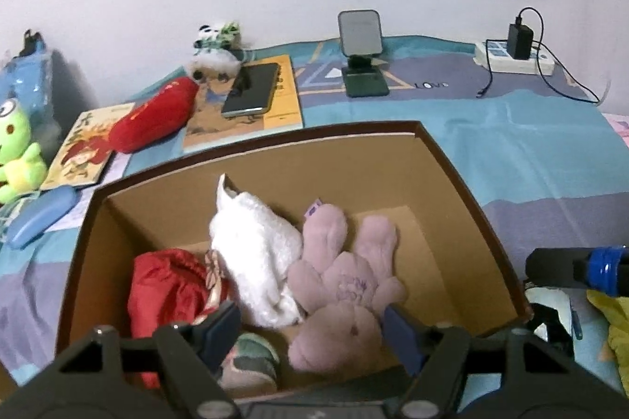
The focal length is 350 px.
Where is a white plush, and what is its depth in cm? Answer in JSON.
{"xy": [257, 255], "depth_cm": 26.3}
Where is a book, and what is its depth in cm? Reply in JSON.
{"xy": [280, 115], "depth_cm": 48.4}
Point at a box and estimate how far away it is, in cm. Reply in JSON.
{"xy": [463, 194], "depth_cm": 24.1}
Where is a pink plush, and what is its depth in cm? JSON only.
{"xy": [342, 288], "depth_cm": 26.4}
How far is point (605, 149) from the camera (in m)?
0.403
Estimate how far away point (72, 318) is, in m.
0.207
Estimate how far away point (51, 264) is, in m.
0.373
